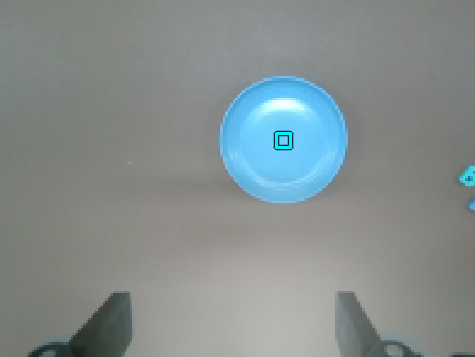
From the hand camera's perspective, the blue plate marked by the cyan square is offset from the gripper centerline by 7.3 cm up.
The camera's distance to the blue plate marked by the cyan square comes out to 55.7 cm.
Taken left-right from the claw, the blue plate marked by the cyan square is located 5.2 cm to the right.
